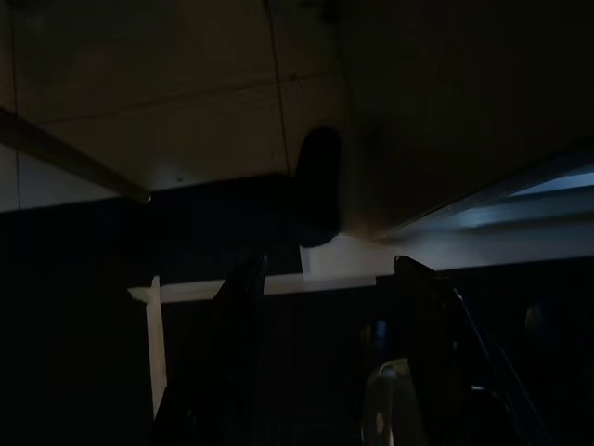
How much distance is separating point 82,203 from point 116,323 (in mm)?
210

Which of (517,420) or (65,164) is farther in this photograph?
(65,164)

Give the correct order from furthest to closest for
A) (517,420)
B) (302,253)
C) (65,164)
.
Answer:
(302,253) > (65,164) > (517,420)

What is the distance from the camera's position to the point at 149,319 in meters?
0.607

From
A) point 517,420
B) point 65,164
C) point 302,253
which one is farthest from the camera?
point 302,253

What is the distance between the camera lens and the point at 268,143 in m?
0.619

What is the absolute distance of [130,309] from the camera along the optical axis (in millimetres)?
612

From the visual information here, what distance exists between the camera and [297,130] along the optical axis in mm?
615

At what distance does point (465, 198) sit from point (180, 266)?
49.5 centimetres

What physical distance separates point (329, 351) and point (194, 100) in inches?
18.35

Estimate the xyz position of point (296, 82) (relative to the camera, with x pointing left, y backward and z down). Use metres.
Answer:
(0.005, -0.623, -0.231)

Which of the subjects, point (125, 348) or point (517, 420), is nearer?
point (517, 420)

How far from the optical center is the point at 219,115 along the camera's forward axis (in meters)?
0.634

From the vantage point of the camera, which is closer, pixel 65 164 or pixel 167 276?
pixel 65 164

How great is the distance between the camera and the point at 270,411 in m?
0.570

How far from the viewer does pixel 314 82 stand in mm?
619

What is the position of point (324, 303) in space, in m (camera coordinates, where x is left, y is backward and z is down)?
(-0.038, -0.576, 0.124)

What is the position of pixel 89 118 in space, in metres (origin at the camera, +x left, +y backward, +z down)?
(0.369, -0.659, -0.182)

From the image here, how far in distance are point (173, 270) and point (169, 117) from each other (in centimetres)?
26.0

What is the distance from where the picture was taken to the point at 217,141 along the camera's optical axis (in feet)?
2.062

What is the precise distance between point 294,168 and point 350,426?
15.59 inches

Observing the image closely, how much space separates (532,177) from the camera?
153mm

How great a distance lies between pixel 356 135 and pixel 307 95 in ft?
0.351
